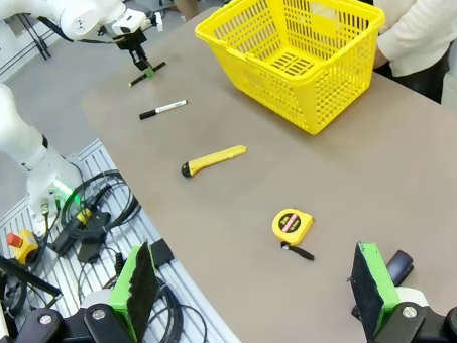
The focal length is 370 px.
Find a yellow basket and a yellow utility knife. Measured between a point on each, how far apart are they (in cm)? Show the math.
Yellow basket: at (295, 47), depth ~ 93.1 cm
Yellow utility knife: at (192, 166), depth ~ 76.5 cm
Difference in the image plane ~ 38.2 cm
Depth difference = 93.1 - 76.5 = 16.6 cm
Distance = sqrt(difference in the image plane**2 + depth difference**2) = sqrt(38.2**2 + 16.6**2) = 41.7 cm
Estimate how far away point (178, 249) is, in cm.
65.7
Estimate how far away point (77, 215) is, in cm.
93.2
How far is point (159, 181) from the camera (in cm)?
78.2
